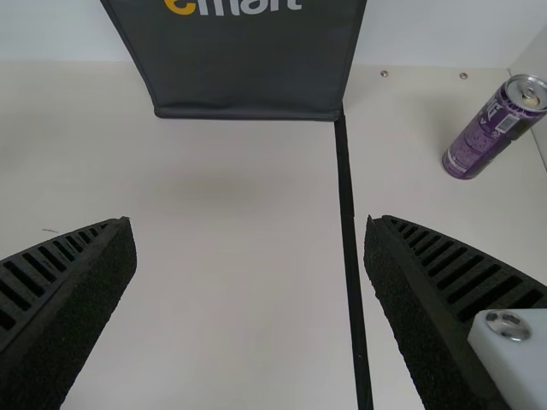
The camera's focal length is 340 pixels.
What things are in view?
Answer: A purple can, a dark bag-like item with lettering, a black strip, and gripper jaws.
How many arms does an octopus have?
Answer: An octopus has eight arms.
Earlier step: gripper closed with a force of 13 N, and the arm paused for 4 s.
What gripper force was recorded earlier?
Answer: 13 N
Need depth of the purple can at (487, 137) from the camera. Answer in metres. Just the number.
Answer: 0.415
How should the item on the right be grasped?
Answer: Close the jaws gently around the middle of its body so it doesn't dent or slip.
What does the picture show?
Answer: A gripper's two dark jaws reach over a pale surface with a black strip, a purple can at the right and a dark item with lettering at the top.
